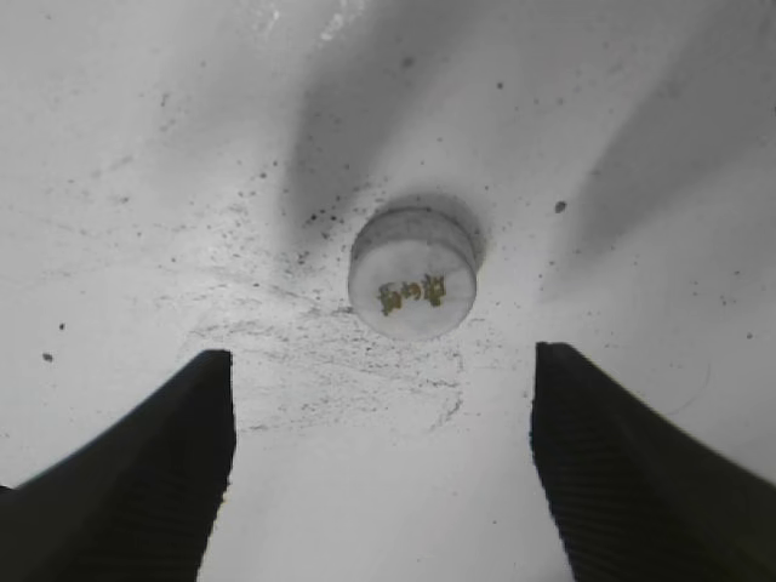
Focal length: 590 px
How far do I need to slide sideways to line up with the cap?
0.6 centimeters right
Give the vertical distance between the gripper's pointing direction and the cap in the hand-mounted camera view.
2.0 centimeters up
